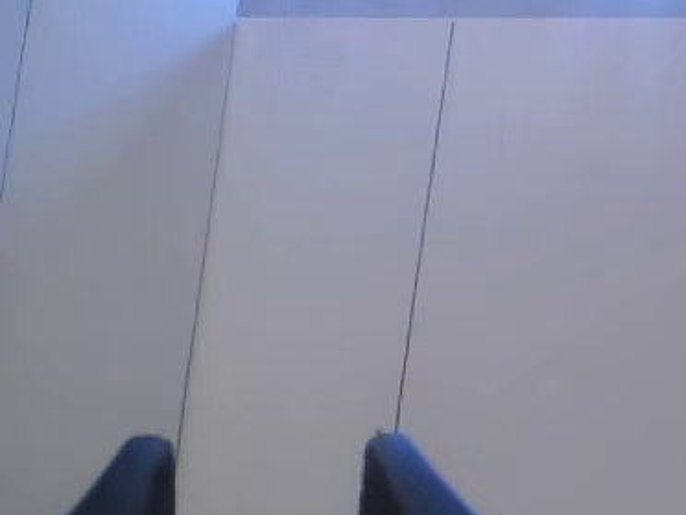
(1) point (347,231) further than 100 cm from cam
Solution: yes
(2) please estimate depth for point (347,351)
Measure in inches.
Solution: 52.8 in
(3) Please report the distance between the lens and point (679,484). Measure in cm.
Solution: 118.7 cm
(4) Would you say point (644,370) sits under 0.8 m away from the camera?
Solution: no
